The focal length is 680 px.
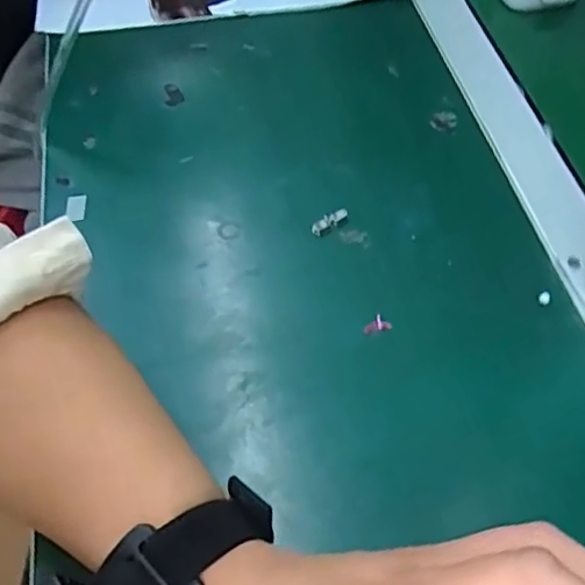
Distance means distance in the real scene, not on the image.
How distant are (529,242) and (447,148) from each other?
0.096m

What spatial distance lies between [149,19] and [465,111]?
26.2cm

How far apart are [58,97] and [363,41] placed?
0.232 meters

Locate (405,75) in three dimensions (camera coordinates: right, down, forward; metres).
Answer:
(0.084, -0.162, 0.505)

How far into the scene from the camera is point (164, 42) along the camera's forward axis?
55.0 centimetres

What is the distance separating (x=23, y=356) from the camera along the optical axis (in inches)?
11.09

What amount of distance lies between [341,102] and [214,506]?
1.088 ft

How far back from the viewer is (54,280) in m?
0.301

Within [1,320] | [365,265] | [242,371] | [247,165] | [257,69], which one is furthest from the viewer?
[257,69]

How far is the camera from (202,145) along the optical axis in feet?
1.531

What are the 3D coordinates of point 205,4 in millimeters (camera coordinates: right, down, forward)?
(-70, -232, 550)

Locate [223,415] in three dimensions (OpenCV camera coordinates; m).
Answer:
(-0.034, 0.062, 0.341)

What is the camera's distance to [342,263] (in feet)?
1.314

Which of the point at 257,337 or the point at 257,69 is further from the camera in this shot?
the point at 257,69

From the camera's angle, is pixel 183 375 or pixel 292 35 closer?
pixel 183 375

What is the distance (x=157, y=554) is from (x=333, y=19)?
17.74 inches

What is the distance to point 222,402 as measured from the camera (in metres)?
0.344

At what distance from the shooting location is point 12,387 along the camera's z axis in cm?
27.5

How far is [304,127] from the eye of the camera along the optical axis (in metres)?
0.481

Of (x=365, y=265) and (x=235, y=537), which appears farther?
(x=365, y=265)

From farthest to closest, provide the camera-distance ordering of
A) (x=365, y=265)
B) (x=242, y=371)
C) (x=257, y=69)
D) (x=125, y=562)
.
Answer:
1. (x=257, y=69)
2. (x=365, y=265)
3. (x=242, y=371)
4. (x=125, y=562)

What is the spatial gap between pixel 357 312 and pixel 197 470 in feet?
0.489

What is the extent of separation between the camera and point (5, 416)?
0.899 ft
